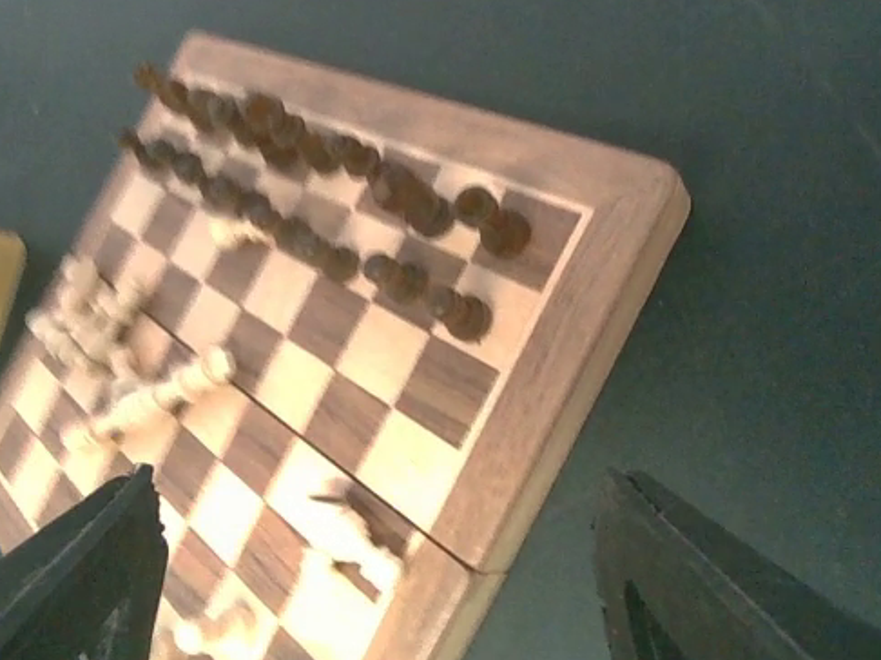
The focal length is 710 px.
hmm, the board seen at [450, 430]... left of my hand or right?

My answer: right.

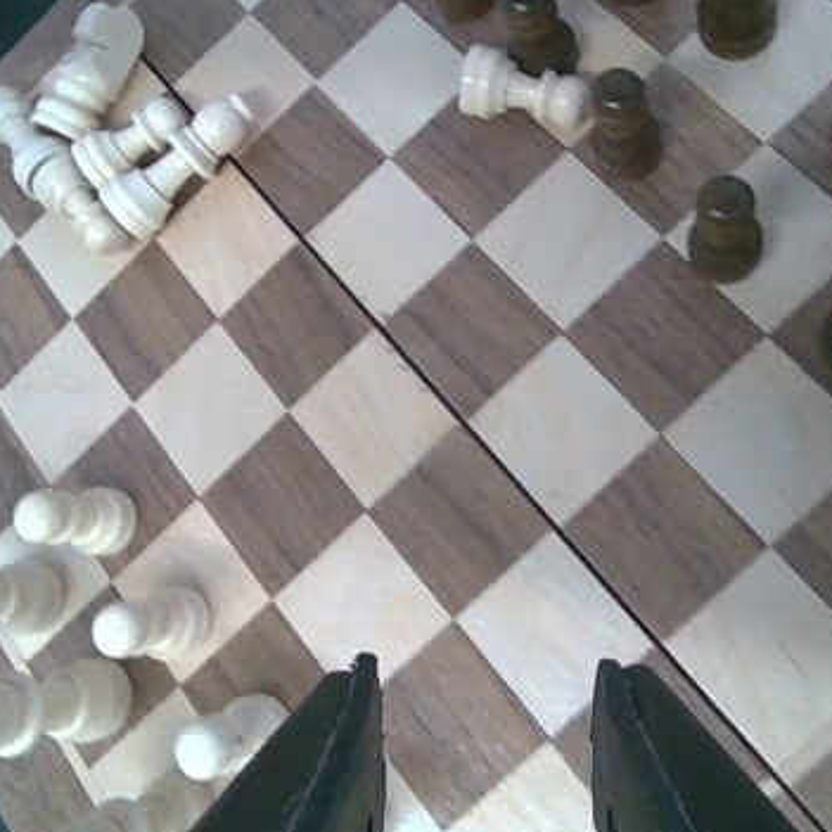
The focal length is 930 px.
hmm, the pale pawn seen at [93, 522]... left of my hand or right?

My answer: left.

